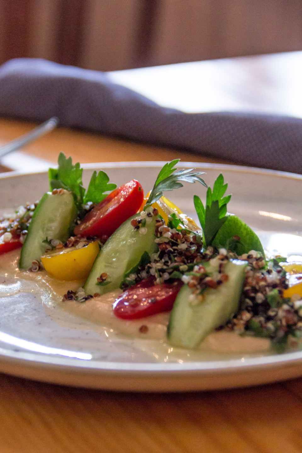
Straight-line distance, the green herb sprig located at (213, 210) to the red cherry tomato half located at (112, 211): 5 centimeters.
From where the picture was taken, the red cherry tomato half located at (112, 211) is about 31 centimeters away.
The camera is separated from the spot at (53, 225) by 32 centimeters.
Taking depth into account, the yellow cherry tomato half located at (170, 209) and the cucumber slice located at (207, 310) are 8 centimeters apart.
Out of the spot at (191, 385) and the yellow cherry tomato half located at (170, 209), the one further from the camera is the yellow cherry tomato half located at (170, 209).
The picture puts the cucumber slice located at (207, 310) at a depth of 25 centimeters.
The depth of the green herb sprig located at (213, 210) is 28 centimeters.
